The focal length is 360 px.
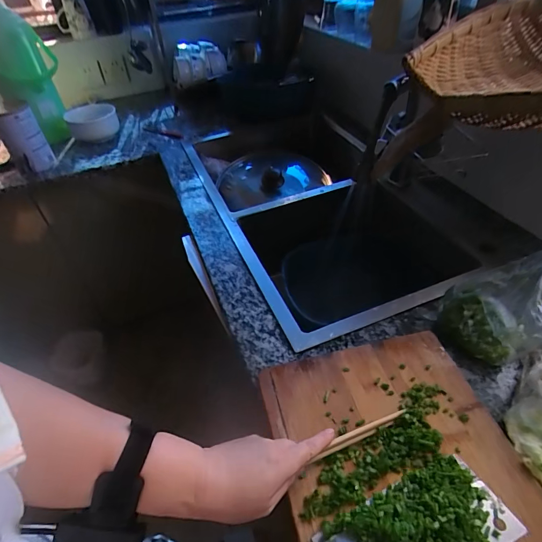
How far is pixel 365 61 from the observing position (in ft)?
3.175

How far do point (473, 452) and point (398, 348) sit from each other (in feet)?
0.483

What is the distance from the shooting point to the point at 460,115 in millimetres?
538

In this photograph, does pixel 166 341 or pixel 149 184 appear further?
pixel 166 341

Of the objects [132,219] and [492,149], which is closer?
[492,149]

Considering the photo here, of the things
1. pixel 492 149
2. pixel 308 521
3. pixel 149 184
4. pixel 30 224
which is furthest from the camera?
pixel 30 224

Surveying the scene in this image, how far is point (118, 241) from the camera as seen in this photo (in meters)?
1.227

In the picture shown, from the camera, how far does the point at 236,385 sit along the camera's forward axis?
1.352m

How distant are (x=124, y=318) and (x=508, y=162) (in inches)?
50.15

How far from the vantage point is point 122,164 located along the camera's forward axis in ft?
3.431

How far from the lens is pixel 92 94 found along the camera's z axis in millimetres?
1416

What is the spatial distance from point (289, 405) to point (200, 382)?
98.6cm

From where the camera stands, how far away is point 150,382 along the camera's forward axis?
138.0 centimetres

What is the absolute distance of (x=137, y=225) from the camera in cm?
118.9

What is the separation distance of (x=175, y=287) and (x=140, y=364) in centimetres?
33.9

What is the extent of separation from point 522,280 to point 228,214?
0.555m

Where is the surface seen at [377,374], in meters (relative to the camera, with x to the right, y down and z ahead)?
(0.141, 0.138, 0.480)

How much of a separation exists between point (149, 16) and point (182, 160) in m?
0.604

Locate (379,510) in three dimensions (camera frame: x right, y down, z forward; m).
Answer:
(0.110, 0.242, 0.365)

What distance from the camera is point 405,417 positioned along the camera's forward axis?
0.428 metres

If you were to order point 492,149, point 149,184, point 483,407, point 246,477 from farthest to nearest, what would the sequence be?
point 149,184, point 492,149, point 483,407, point 246,477

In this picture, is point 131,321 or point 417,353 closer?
point 417,353

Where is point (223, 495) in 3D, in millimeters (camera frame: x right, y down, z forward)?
(-41, 193, 311)
